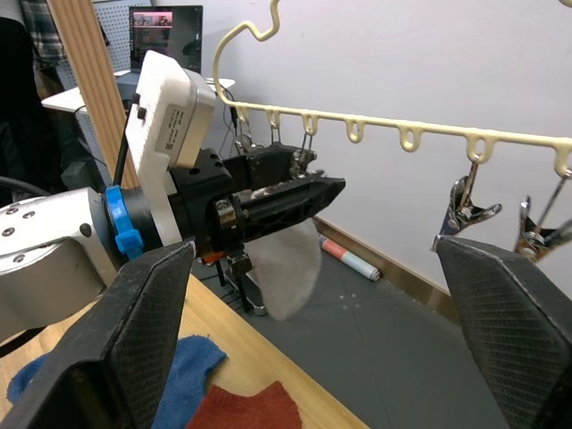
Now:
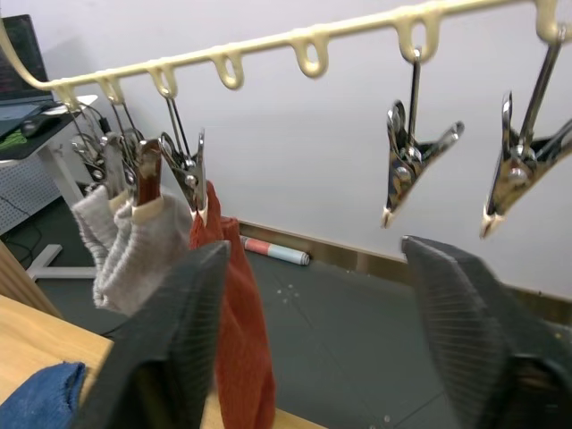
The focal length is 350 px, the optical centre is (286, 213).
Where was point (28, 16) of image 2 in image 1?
[201, 7]
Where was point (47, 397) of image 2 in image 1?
hidden
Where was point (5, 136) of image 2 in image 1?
hidden
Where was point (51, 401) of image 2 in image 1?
hidden
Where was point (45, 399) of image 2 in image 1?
hidden
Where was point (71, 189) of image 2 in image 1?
hidden
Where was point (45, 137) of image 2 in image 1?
hidden
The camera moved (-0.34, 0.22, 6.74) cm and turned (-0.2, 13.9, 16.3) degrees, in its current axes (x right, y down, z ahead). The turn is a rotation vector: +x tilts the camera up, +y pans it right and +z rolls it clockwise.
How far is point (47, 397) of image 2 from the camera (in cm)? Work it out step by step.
Same point in image 1: hidden, so can't triangulate
Estimated depth ~ 29.0 cm
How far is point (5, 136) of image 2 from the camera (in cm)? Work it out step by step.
Same point in image 1: hidden, so can't triangulate
Estimated depth ~ 88.2 cm
